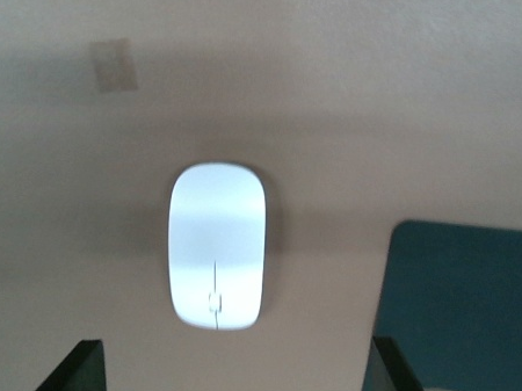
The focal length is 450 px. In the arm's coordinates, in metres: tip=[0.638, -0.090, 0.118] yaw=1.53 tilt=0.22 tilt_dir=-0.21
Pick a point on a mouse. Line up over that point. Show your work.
Mouse: pixel (218, 245)
Spot straight below the gripper: (257, 222)
Error right in the image ≈ -0.023 m
Error up in the image ≈ -0.014 m
Image right, in the arm's axes = (cos(yaw), sin(yaw)) = (cos(1.53), sin(1.53)) = (0.041, 0.999)
Image up, in the arm's axes = (-sin(yaw), cos(yaw)) = (-0.999, 0.041)
Move = error right * image right + error up * image up = -0.023 * (0.041, 0.999) + (-0.014) * (-0.999, 0.041) = (0.013, -0.024) m
Goal = tip + move = (0.638, -0.090) + (0.013, -0.024) = (0.651, -0.114) m
Distance to move = sqrt(0.013^2 + (-0.024)^2) = 0.027 m
Lined up before the move (within 0.02 m)? 0.027 >= 0.02, so no
